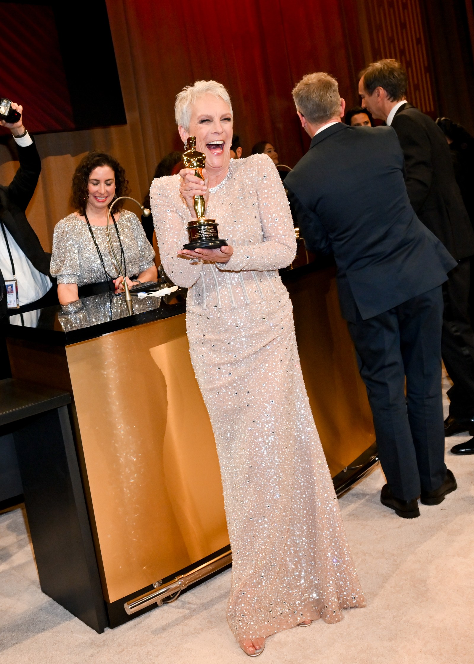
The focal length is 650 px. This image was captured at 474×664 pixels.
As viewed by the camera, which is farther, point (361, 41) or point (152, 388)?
point (361, 41)

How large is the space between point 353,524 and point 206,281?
4.85 ft

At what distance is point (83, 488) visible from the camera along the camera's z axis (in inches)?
97.4

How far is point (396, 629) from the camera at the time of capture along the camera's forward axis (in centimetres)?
219

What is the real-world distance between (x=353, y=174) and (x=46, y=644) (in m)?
2.20

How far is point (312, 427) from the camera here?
231 cm

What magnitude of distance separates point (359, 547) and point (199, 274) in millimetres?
1445

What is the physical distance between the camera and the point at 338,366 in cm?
342

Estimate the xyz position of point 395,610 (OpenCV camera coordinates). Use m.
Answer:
(0.56, 0.98, 2.30)

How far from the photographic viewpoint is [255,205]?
2166 mm

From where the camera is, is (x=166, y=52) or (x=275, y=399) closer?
(x=275, y=399)

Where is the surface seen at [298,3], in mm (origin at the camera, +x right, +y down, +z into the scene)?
(671, -3581, 7098)

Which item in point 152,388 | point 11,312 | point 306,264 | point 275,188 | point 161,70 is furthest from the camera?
point 161,70

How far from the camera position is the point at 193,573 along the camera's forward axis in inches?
103

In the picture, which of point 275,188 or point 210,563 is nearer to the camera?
point 275,188

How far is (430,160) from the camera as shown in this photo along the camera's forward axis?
3.32 meters

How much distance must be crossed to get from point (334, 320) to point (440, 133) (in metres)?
1.12

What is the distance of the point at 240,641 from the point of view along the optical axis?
7.33ft

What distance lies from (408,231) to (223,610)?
1718 mm

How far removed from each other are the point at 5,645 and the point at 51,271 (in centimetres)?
207

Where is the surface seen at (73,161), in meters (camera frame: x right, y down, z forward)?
(-1.48, -1.54, 5.89)

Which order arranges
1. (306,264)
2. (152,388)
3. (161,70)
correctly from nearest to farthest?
1. (152,388)
2. (306,264)
3. (161,70)

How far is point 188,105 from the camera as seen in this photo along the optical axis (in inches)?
82.8
